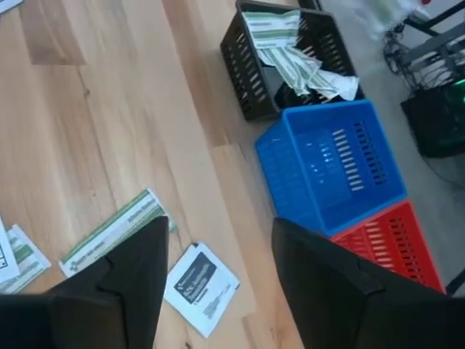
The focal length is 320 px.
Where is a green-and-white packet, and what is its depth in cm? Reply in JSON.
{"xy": [142, 209], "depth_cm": 24.2}
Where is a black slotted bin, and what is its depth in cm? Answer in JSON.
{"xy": [264, 98], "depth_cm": 27.9}
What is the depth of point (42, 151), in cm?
21.6
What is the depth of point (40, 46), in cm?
23.5
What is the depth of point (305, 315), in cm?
8.2
